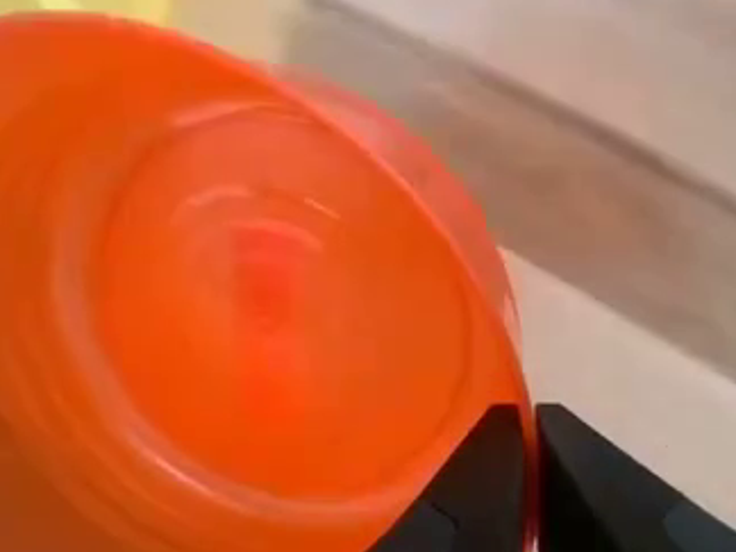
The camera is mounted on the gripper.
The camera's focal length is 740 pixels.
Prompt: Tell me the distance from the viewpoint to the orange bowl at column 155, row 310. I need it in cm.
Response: 15.3 cm

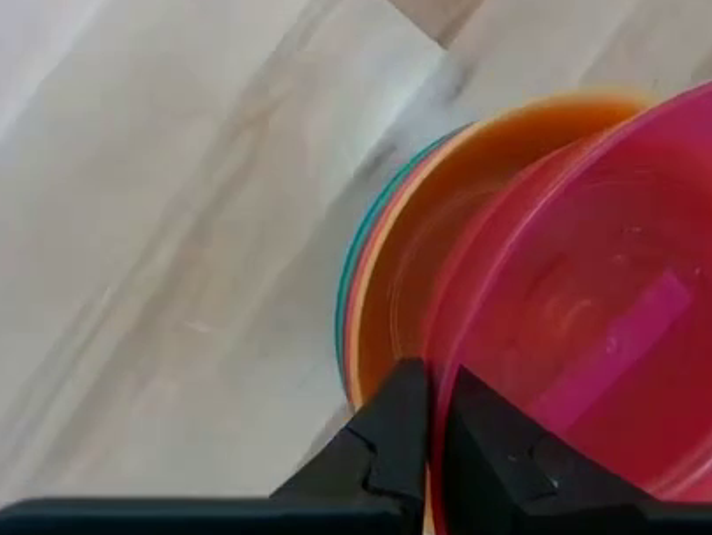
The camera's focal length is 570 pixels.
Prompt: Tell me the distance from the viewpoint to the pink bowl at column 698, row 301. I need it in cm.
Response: 13.4 cm

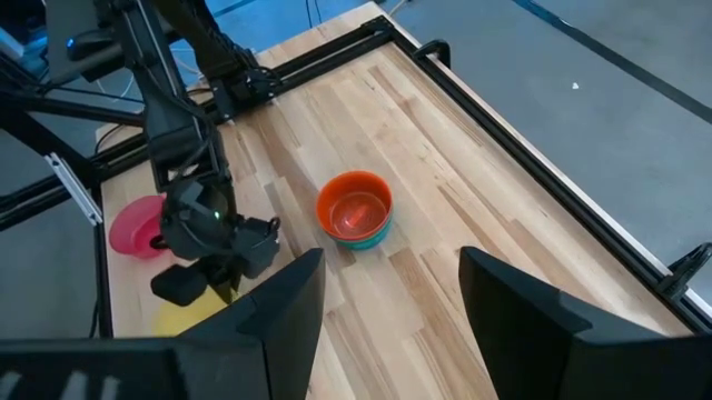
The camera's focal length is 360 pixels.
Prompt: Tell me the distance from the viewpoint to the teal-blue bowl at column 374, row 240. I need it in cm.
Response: 56.6 cm

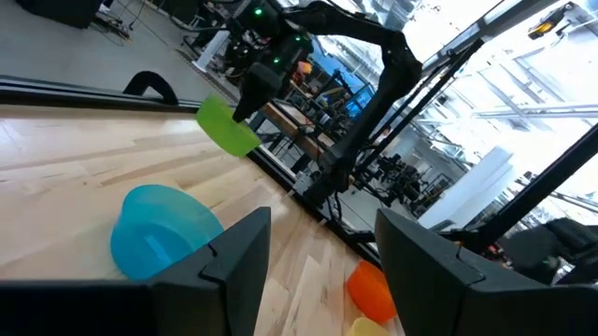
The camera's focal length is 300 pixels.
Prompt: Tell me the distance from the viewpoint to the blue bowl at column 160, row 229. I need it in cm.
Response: 27.8 cm

